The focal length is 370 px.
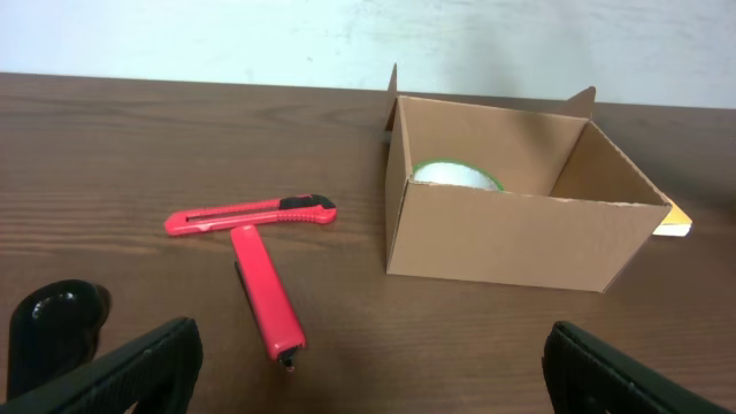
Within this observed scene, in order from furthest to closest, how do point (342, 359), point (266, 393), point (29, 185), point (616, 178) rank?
point (29, 185) > point (616, 178) > point (342, 359) > point (266, 393)

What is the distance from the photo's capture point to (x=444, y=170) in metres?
0.360

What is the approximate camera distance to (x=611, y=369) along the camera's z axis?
0.233 ft

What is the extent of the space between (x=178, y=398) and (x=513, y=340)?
24.6 cm

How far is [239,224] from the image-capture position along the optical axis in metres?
0.333

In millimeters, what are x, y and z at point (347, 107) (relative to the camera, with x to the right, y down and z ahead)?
(-34, -148, 553)

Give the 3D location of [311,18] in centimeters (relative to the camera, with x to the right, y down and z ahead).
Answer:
(-8.7, -27.4, 53.9)

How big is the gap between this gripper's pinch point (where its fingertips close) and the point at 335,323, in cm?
18.4

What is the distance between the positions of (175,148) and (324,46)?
0.902 feet

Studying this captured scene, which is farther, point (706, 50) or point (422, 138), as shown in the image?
point (706, 50)

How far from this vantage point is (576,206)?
258 mm

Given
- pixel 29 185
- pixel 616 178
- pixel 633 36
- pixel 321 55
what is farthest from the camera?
pixel 633 36

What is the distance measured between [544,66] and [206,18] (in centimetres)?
53.8

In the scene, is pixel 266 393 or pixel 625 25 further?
pixel 625 25

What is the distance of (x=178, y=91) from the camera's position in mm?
533

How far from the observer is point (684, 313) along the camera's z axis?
1.027 ft

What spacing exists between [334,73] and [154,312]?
0.449 metres

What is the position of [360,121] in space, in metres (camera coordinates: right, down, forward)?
(-0.015, -0.120, 0.522)

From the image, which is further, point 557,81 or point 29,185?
point 557,81

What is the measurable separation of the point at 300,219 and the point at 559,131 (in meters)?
0.269

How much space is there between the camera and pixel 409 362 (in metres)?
0.254

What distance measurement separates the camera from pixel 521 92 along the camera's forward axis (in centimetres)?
65.6

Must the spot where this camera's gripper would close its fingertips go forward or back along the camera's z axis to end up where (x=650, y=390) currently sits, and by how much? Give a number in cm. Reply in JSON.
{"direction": "back", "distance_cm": 3.2}

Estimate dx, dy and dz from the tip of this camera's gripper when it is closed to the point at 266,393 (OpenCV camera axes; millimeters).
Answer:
(-63, 80, 132)

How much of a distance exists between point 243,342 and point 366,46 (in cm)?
47.4

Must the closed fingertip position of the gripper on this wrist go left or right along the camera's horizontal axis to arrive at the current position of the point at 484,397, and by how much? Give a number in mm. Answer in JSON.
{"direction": "right", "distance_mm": 75}

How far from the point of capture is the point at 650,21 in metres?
0.604
